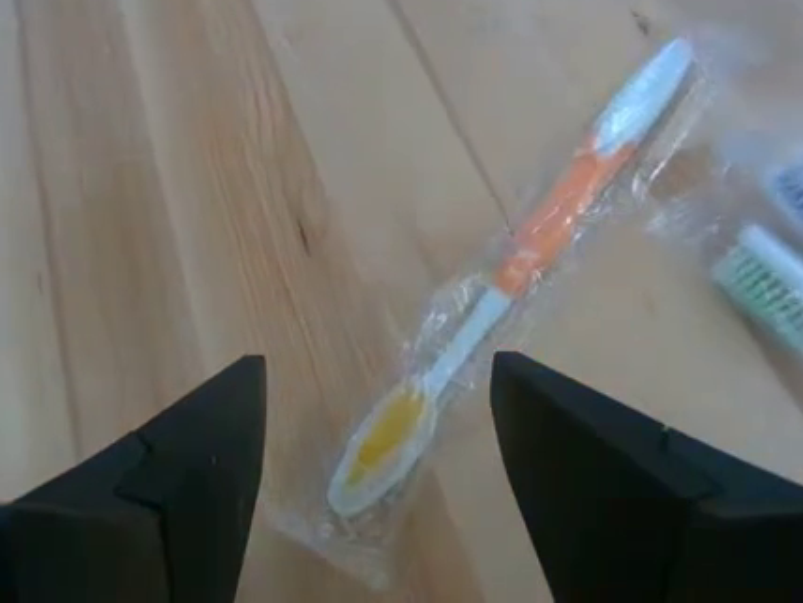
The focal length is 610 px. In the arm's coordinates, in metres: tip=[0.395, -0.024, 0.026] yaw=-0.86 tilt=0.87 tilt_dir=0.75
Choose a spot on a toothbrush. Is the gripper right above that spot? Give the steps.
Toothbrush: pixel (394, 432)
Going straight down, the gripper lands at: (382, 431)
Offset right in the picture ≈ 0.004 m
Offset up in the picture ≈ 0.000 m
Picture right, in the arm's axes = (cos(yaw), sin(yaw)) = (cos(-0.86), sin(-0.86)) = (0.652, -0.758)
Picture up, in the arm's axes = (-sin(yaw), cos(yaw)) = (0.758, 0.652)
Move = offset right · picture right + offset up · picture up = 0.004 · (0.652, -0.758) + 0.000 · (0.758, 0.652) = (0.003, -0.003) m
Goal = tip + move = (0.395, -0.024) + (0.003, -0.003) = (0.398, -0.027) m
Length of the move = √(0.003² + (-0.003)²) = 0.004 m
Lined up (within 0.02 m)? 0.004 < 0.02, so yes
